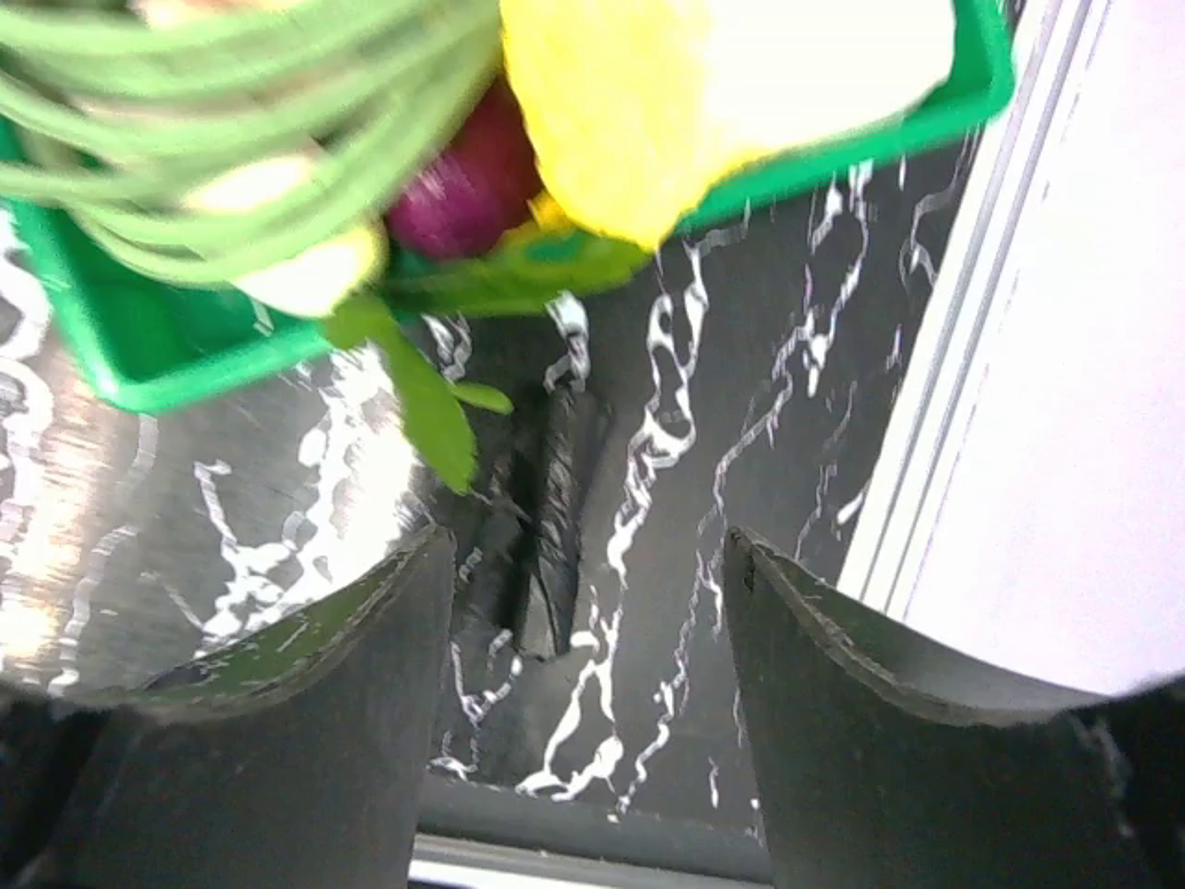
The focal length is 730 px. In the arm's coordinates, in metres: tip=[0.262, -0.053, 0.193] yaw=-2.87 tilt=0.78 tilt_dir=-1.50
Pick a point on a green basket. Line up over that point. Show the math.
Green basket: at (158, 347)
Going straight down, the gripper lands at: (515, 451)
Gap right in the picture ≈ -0.138 m
Gap up in the picture ≈ 0.047 m
Picture right, in the arm's axes = (cos(yaw), sin(yaw)) = (cos(-2.87), sin(-2.87)) = (-0.963, -0.268)
Picture up, in the arm's axes = (-sin(yaw), cos(yaw)) = (0.268, -0.963)
Move = gap right · picture right + gap up · picture up = -0.138 · (-0.963, -0.268) + 0.047 · (0.268, -0.963) = (0.145, -0.008) m
Target = tip + move = (0.262, -0.053) + (0.145, -0.008) = (0.407, -0.061) m
Distance to move = √(0.145² + (-0.008)²) = 0.145 m
Lined up before the move (within 0.02 m)? 0.145 ≥ 0.02, so no
